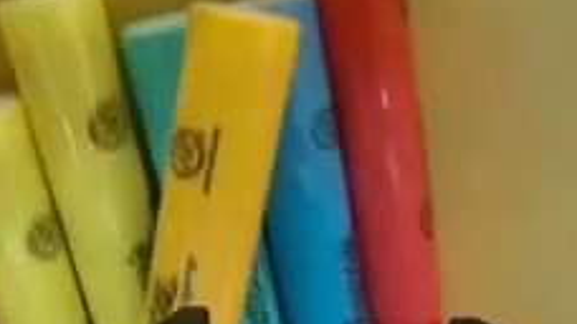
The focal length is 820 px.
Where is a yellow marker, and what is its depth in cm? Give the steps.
Pixel: (51, 21)
Endpoints: (52, 181), (137, 157)
Apparent size = sqrt((137 - 52)**2 + (181 - 157)**2) = 88 px
Physical size ~ 1.5 cm
Distance from the camera = focal length * physical size / apparent size = 820 * 1.5 / 88 = 14.0 cm
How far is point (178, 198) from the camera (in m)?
0.138
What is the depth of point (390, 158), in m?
0.159
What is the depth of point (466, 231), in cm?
19.0
